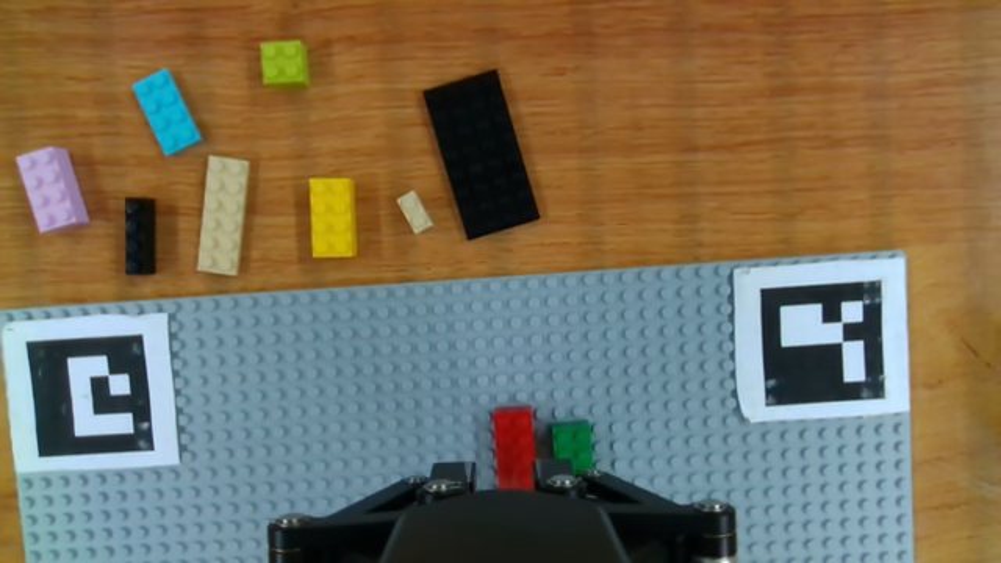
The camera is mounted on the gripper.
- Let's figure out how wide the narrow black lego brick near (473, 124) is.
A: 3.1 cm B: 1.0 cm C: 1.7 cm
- A
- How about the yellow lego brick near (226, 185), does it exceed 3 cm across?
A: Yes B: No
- B
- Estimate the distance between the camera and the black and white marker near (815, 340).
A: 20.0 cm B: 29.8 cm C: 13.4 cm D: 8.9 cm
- B
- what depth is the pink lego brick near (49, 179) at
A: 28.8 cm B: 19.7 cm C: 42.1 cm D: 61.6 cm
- A
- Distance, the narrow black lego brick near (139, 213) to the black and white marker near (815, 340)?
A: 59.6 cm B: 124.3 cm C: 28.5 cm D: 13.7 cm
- C
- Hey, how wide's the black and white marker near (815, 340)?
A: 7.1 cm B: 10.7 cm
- A
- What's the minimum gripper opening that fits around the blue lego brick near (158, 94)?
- 1.7 cm.
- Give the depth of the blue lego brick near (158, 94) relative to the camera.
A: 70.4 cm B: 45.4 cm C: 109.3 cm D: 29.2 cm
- D
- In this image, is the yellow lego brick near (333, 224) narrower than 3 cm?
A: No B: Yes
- B
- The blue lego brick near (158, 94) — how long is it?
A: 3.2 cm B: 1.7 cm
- A
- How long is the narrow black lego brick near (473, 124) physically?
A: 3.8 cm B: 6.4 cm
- B
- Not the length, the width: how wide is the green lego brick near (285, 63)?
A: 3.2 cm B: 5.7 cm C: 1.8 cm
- C
